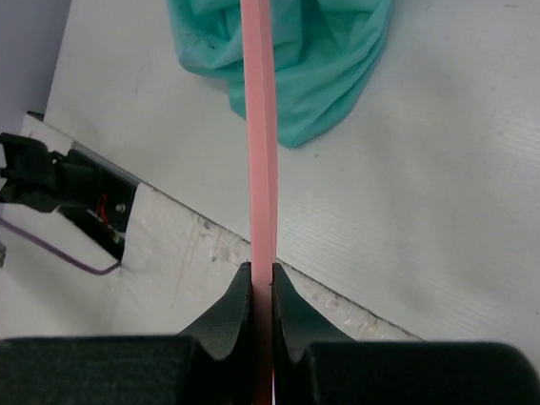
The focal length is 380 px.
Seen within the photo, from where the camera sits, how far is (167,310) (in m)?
0.481

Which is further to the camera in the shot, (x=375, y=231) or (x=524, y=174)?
(x=375, y=231)

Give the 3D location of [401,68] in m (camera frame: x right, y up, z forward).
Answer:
(0.117, 0.120, 0.338)

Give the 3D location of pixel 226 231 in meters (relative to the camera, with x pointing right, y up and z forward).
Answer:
(-0.051, -0.034, 0.437)

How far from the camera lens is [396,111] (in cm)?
33.8

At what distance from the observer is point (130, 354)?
0.108ft

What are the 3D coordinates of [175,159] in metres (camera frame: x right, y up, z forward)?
(-0.125, 0.056, 0.497)

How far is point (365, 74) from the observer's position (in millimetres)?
352

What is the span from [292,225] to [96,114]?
41.3 centimetres

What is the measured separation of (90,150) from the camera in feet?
2.014

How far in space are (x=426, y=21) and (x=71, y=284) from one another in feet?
2.032

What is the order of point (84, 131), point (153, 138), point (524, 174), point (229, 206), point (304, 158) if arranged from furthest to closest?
1. point (84, 131)
2. point (153, 138)
3. point (229, 206)
4. point (304, 158)
5. point (524, 174)

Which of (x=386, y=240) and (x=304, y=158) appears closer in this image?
(x=386, y=240)

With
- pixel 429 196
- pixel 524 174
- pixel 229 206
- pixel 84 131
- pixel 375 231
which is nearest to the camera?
pixel 524 174

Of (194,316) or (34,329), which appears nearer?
(194,316)

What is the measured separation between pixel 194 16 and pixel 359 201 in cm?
26.0

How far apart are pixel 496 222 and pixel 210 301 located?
0.306 m

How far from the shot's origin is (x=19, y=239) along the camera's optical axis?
28.63 inches

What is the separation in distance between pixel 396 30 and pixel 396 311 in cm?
25.2

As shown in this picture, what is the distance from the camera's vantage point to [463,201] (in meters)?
0.303

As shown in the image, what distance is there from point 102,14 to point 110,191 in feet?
0.991

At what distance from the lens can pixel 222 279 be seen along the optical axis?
0.432 m

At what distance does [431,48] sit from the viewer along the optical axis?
32.5 centimetres
